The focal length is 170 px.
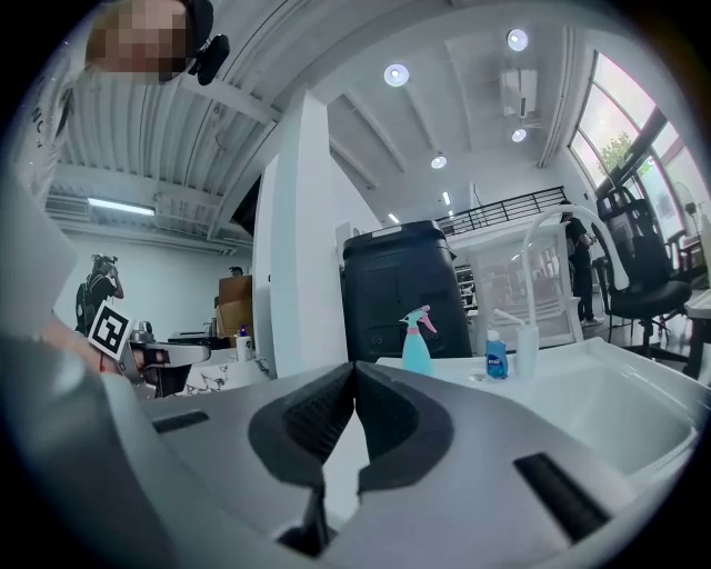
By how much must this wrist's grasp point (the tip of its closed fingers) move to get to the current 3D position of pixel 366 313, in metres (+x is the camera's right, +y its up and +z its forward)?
(0.059, -0.092, 0.636)

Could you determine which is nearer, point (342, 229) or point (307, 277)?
point (307, 277)

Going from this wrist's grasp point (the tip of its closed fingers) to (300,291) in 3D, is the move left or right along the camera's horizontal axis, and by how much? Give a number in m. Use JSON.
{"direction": "left", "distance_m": 0.184}

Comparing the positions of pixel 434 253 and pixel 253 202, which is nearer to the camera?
pixel 434 253

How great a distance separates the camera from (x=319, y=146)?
0.827m

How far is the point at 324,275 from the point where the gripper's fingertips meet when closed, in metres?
0.607

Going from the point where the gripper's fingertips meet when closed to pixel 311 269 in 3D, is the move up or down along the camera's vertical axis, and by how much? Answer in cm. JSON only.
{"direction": "up", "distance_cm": 10.0}

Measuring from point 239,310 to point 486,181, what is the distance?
23.828ft

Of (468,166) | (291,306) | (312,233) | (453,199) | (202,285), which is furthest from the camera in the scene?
(453,199)

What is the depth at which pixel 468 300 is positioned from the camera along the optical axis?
410.8cm

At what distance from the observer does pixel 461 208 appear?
5.318 metres

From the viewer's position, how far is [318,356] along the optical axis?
58.3 cm

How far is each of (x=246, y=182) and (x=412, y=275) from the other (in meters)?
2.211

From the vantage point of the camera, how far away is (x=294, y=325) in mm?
563

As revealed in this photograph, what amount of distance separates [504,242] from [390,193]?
644.7 cm

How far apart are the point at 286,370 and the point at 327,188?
887 mm

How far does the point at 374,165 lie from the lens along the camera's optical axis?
513.3 cm

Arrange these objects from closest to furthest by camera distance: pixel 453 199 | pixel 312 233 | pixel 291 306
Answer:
pixel 291 306 < pixel 312 233 < pixel 453 199

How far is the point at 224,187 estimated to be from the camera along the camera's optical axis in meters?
1.896

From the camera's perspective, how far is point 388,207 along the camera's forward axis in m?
6.311

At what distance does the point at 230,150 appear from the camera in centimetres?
137.9

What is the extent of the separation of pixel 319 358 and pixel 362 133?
5.717m

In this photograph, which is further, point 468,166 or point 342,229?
point 468,166

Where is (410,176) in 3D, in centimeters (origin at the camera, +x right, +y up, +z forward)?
(200.9, 378.5, 527.0)

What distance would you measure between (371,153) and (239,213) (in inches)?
182.07

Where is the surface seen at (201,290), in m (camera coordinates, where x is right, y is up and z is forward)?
(-3.077, -0.182, 2.685)

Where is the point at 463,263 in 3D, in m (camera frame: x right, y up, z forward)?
(3.109, 0.503, 4.262)
